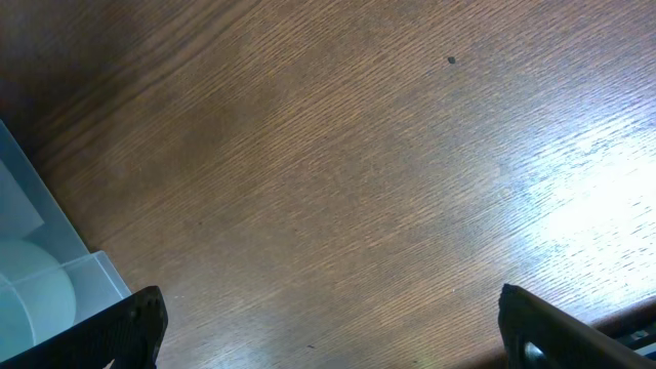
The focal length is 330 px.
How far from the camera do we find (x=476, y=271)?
0.24m

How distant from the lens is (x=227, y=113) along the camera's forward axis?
0.772 feet

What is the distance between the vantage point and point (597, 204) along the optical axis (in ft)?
0.71

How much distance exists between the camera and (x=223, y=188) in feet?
0.81

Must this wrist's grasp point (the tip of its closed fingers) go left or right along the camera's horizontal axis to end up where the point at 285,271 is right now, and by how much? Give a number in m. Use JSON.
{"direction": "left", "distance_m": 0.030}

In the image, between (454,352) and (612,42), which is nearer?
(612,42)

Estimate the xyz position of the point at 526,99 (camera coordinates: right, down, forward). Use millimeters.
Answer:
(128, -53, 209)

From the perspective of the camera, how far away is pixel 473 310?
24.3cm

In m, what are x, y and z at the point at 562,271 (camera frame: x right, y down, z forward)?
(0.165, 0.061, 0.229)

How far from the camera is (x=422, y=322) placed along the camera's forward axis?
25.0cm

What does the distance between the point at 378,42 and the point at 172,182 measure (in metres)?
0.18

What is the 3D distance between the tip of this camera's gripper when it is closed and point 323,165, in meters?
0.15

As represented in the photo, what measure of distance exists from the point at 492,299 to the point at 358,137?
0.499 ft

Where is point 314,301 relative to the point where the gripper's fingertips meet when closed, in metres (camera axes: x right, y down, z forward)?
(-0.008, 0.057, 0.163)

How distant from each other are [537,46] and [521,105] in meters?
0.04

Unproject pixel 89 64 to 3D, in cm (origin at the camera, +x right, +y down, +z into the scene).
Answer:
(-17.2, -8.7, 24.1)

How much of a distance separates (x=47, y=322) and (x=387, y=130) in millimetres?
273

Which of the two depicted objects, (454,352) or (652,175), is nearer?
(652,175)

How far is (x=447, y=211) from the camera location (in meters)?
0.23

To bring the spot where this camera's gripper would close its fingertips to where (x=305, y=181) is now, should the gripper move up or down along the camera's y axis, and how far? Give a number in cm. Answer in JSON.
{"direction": "up", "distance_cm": 3.6}

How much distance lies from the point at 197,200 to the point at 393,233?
14.8 cm

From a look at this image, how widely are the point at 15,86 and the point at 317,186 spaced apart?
9.58 inches

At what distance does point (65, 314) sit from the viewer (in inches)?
9.76

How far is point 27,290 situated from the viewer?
22.3cm

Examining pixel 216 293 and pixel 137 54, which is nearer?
pixel 137 54
